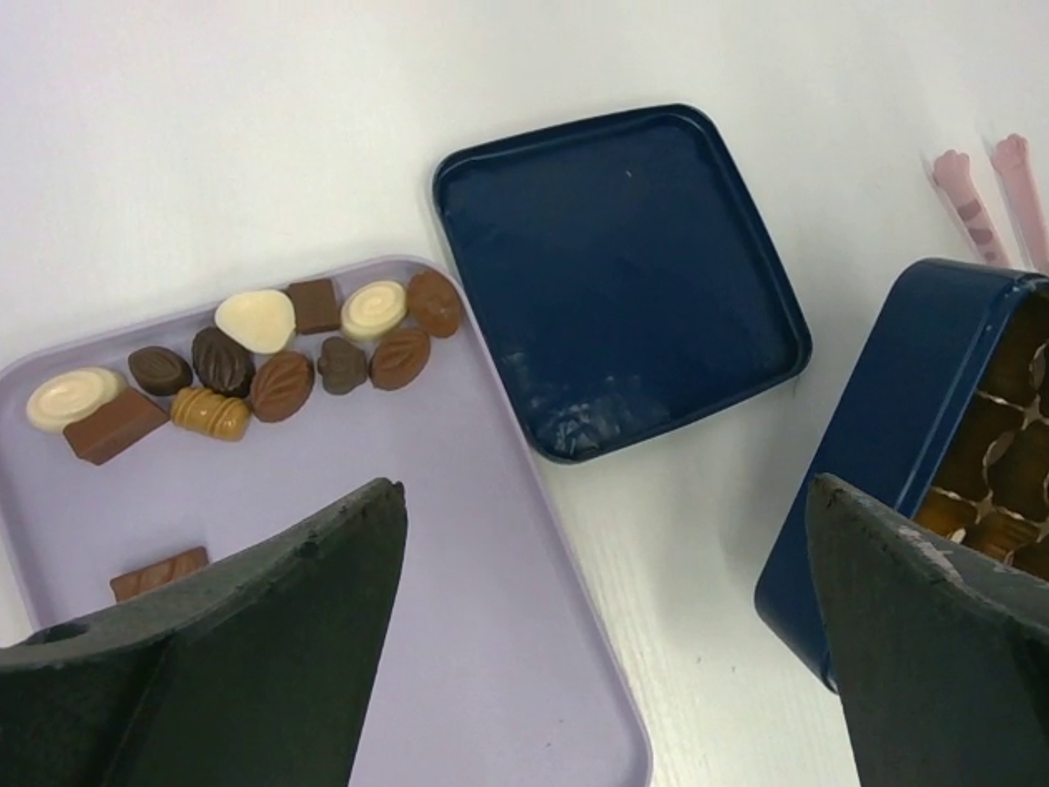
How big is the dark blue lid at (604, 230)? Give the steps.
Real span ≈ 19.1 cm
Edge pixels: (562, 125), (682, 425)
Span in the image = √((682 - 562)² + (425 - 125)²) = 323 px
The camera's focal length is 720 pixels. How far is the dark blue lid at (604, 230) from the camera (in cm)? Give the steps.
Distance from the camera = focal length × real span / span in the image = 720 × 19.1 / 323 = 42.6 cm
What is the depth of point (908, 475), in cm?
27.0
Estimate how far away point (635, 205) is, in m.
0.432
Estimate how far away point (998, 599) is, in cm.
8.3
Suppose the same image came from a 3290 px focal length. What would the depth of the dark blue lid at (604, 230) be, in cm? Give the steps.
Distance from the camera = focal length × real span / span in the image = 3290 × 19.1 / 323 = 194.5 cm
